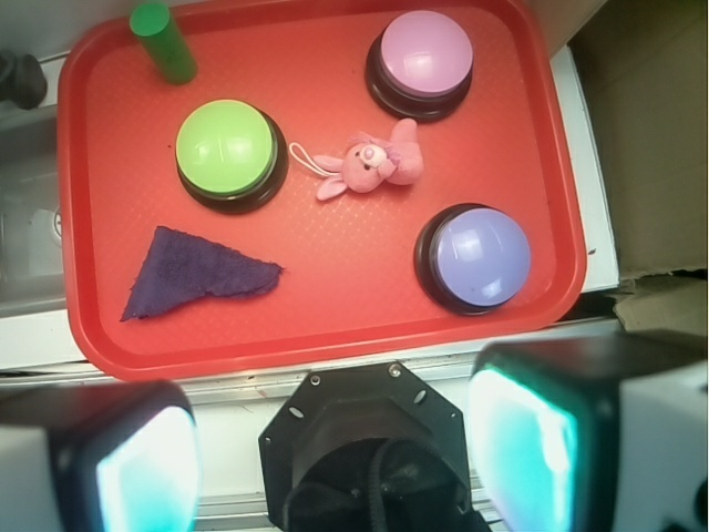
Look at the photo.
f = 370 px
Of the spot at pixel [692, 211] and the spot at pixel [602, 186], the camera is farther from the spot at pixel [602, 186].
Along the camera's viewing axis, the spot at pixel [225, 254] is 278 mm out.
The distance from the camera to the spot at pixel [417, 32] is 266 mm.
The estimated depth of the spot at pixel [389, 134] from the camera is 298 mm.
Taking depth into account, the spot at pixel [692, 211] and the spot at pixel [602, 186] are 78 mm apart.
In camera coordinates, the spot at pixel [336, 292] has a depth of 288 mm.
